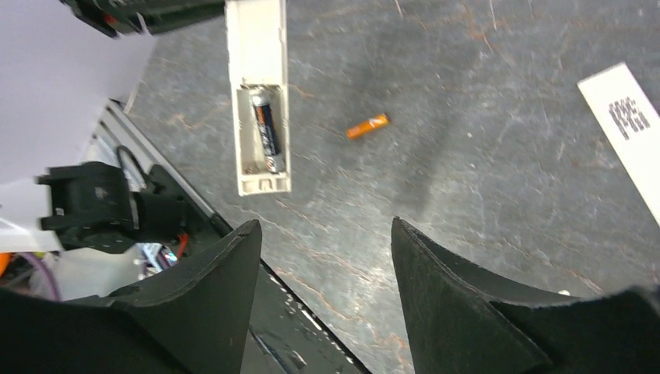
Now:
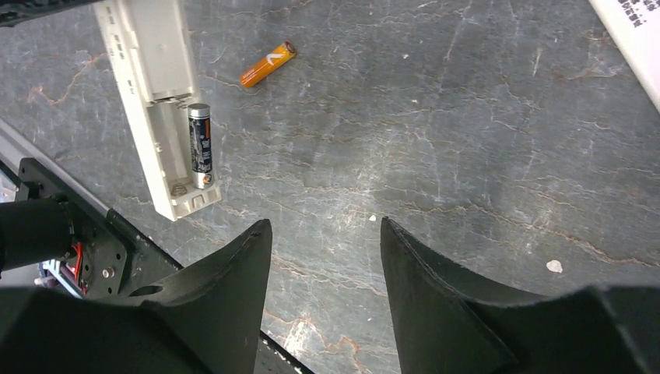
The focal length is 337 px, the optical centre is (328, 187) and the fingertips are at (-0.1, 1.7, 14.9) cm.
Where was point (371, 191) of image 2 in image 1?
[432, 224]
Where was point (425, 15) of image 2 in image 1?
[486, 111]
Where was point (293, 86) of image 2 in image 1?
[384, 143]
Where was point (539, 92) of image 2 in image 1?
[561, 171]
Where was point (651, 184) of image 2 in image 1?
[636, 243]
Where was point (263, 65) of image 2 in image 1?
[366, 126]
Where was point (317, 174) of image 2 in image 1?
[393, 206]
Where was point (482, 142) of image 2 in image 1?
[518, 199]
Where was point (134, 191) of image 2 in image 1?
[238, 200]
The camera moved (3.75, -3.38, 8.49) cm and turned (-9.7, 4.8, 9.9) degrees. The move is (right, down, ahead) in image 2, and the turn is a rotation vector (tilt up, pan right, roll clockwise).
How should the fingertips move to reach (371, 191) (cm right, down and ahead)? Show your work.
Same point in image 1: (432, 224)
Lens distortion: small
Without the rotation = (432, 224) rotated by (9.7, -4.8, -9.9) degrees = (402, 151)
Parallax in y = 151 − 191 = -40 px
Pixels from centre = 151 − 187 = -36 px
Depth = (focal length × move down − pixels from centre × move ahead) ÷ parallax = (337 × (-3.38) − (-36) × 8.49) ÷ (-40) = (-1139.06 − (-305.64)) ÷ (-40) = -833.42 ÷ (-40) = 20.8 cm
Right of the camera = (x − centre x) × depth ÷ focal length = (371 − 328) × 20.8 ÷ 337 = 2.7 cm
Down from the camera = (y − centre y) × depth ÷ focal length = (191 − 187) × 20.8 ÷ 337 = 0.2 cm
From the fingertips = (right, down, depth) − fingertips = (2.7, 0.2, 20.8) − (-0.1, 1.7, 14.9) = (2.8, -1.5, 5.9) cm
Between the fingers? no
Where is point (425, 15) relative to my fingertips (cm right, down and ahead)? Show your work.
Same point in image 1: (486, 111)
Lens distortion: small
Without the rotation = (486, 111) rotated by (9.7, -4.8, -9.9) degrees = (441, 27)
Parallax in x = 441 − 425 = 16 px
Pixels from centre = 441 − 328 = 113 px
Depth = (focal length × move right − pixels from centre × move ahead) ÷ parallax = (337 × 3.75 − 113 × 8.49) ÷ 16 = (1263.75 − 959.37) ÷ 16 = 304.38 ÷ 16 = 19.0 cm
Right of the camera = (x − centre x) × depth ÷ focal length = (425 − 328) × 19.0 ÷ 337 = 5.5 cm
Down from the camera = (y − centre y) × depth ÷ focal length = (15 − 187) × 19.0 ÷ 337 = -9.7 cm
From the fingertips = (right, down, depth) − fingertips = (5.5, -9.7, 19.0) − (-0.1, 1.7, 14.9) = (5.6, -11.4, 4.1) cm
Between the fingers? no
